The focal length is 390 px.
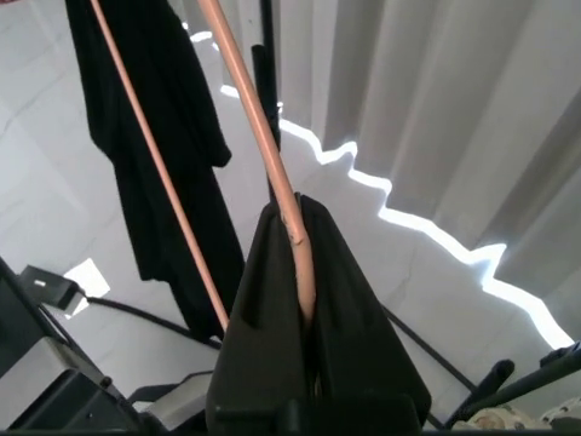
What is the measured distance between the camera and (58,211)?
4.669 ft

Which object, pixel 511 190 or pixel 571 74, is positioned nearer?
pixel 571 74

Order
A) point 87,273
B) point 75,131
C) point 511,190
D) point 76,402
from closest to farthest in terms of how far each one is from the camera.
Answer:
point 76,402, point 511,190, point 87,273, point 75,131

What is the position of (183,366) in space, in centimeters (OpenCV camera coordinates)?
(-31.2, 43.2, 111.3)

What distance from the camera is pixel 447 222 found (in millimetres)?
1267

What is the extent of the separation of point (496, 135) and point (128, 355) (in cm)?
117.3

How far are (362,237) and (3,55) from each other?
2068mm

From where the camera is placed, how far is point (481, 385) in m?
1.064

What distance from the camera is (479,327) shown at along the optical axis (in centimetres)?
116.0

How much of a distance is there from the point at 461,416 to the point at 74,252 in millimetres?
1296

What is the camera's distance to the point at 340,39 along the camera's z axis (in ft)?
3.849

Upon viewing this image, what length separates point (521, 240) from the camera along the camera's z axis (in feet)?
3.577

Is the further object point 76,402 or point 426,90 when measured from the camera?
point 426,90

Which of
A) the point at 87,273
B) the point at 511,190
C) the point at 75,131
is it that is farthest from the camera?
the point at 75,131

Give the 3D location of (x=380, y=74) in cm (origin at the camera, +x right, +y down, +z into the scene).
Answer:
(26.2, -41.9, 116.4)

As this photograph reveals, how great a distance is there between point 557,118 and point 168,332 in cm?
113.4

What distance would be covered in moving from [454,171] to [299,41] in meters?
0.658

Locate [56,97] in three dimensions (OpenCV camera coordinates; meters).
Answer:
(-1.091, -0.563, 1.731)

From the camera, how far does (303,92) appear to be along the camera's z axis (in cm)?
146.7

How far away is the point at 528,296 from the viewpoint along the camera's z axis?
45.74 inches

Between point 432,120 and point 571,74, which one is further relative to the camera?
point 432,120

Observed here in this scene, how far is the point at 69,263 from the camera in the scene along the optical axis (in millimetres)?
1311

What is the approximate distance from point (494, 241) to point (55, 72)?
2.022 meters
